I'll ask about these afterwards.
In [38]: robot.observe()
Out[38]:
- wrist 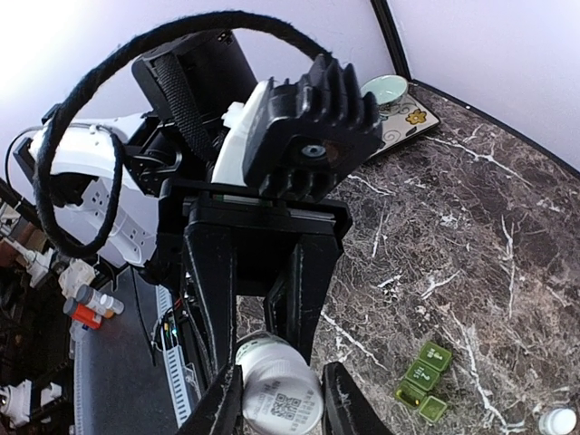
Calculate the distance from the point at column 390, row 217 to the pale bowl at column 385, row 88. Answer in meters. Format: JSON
{"value_m": 0.334}
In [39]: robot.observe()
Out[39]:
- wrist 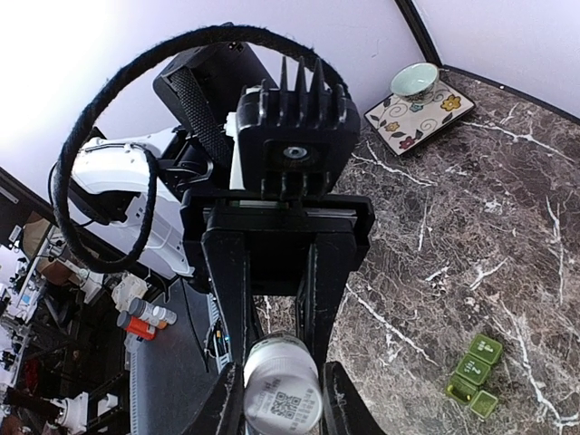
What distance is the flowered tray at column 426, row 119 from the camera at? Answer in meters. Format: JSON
{"value_m": 0.594}
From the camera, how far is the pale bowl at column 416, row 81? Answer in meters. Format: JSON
{"value_m": 0.611}
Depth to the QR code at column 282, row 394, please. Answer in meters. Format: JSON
{"value_m": 0.082}
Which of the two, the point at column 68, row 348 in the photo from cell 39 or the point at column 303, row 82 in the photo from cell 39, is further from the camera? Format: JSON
{"value": "point at column 68, row 348 in the photo from cell 39"}
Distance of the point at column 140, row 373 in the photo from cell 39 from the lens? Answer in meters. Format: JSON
{"value_m": 0.737}
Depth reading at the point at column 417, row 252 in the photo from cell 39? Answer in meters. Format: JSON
{"value_m": 0.465}
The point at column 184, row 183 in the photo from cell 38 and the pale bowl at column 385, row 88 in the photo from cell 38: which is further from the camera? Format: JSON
{"value": "pale bowl at column 385, row 88 in the photo from cell 38"}
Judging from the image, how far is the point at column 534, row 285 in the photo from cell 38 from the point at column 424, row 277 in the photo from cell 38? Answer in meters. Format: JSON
{"value_m": 0.172}
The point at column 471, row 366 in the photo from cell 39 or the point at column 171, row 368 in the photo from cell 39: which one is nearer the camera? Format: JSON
{"value": "point at column 471, row 366 in the photo from cell 39"}
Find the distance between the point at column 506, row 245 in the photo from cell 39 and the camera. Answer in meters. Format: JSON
{"value_m": 0.370}
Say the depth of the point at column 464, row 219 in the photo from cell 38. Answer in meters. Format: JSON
{"value_m": 0.448}
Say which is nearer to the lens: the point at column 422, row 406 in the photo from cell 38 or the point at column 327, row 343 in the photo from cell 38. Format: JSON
{"value": "point at column 422, row 406 in the photo from cell 38"}
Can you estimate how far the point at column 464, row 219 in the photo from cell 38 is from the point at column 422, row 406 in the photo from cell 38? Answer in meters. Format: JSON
{"value_m": 0.297}
